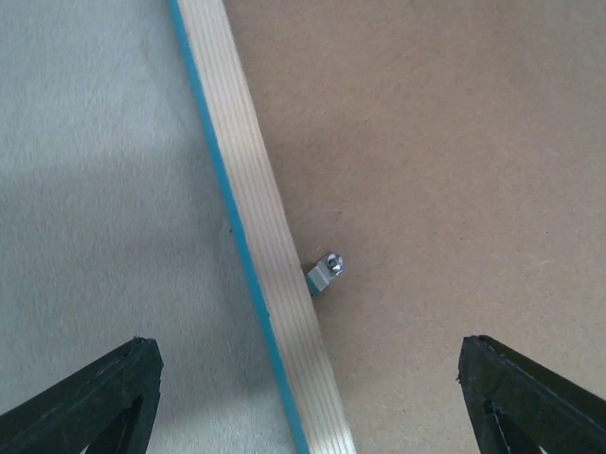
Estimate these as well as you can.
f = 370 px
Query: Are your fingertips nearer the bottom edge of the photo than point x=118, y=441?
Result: nope
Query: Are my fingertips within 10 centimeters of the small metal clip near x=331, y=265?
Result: yep
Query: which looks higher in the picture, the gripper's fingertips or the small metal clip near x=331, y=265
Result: the small metal clip near x=331, y=265
